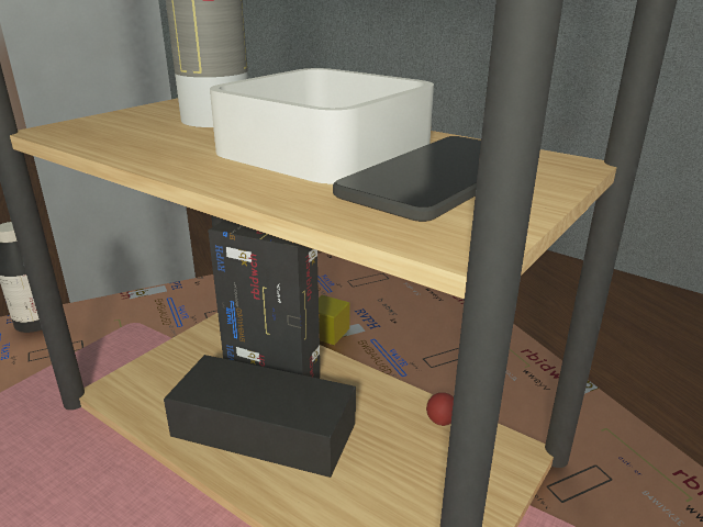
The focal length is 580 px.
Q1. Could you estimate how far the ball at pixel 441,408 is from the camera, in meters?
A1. 0.531 metres

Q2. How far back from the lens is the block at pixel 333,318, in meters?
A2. 0.668 metres

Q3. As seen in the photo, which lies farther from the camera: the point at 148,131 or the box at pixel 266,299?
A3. the box at pixel 266,299

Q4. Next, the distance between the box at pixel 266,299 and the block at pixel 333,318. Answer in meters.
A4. 0.141 metres

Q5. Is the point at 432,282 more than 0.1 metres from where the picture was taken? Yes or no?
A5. yes

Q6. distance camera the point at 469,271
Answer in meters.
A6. 0.242 metres

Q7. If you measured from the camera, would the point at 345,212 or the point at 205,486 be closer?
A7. the point at 345,212

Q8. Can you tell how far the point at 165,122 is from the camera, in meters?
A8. 0.499 metres

